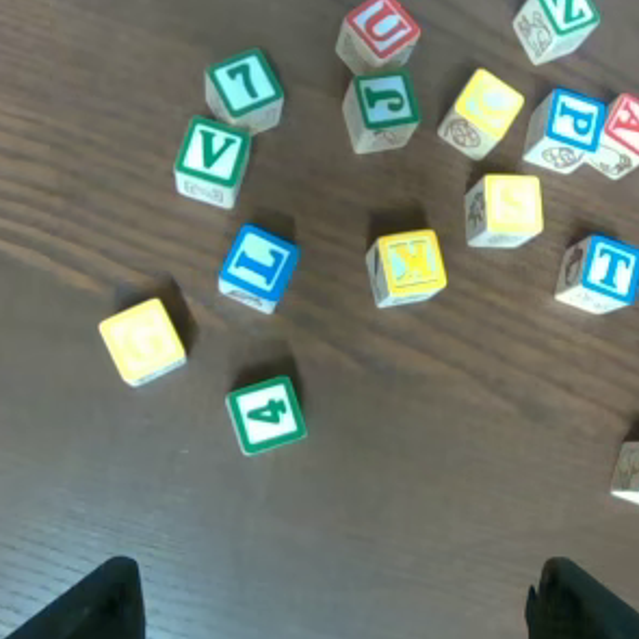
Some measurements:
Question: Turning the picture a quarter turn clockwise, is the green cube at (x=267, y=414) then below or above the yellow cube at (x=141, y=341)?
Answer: Below

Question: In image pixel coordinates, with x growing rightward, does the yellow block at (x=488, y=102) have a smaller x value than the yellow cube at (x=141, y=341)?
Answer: No

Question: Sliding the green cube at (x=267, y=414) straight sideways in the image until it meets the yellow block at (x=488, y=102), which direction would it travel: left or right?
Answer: Right

